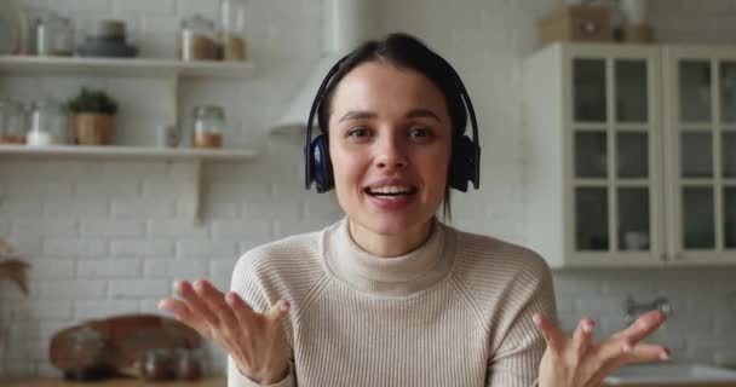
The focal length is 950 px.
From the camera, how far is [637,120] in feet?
12.9

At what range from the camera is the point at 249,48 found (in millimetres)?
4035

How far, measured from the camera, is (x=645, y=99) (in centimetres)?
394

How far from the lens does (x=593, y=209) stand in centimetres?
388

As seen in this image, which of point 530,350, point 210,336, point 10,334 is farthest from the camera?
point 10,334

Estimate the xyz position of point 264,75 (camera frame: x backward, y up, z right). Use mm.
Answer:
(-4035, 501, -439)

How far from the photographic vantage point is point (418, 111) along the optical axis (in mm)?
1525

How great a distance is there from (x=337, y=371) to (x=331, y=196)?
2502 mm

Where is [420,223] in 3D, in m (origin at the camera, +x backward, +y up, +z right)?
(-1.54, -0.05, 0.09)

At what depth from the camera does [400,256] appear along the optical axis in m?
1.62

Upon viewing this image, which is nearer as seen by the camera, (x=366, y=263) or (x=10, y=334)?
(x=366, y=263)

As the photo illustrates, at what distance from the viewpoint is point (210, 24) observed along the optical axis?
12.6 feet

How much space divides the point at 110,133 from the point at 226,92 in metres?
0.51

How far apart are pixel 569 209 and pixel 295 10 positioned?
1.43m

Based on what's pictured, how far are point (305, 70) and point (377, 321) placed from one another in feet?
8.57

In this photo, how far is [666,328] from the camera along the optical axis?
4281 mm

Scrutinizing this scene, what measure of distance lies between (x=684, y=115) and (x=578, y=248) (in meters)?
0.74

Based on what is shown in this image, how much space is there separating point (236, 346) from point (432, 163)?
44 cm

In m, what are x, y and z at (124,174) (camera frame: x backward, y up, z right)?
(-3.91, 0.08, -1.00)

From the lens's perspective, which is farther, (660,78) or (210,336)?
(660,78)

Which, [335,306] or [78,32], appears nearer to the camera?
[335,306]

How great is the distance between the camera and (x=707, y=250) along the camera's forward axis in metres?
3.95

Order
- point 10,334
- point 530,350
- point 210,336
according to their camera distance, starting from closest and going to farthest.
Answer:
point 210,336, point 530,350, point 10,334
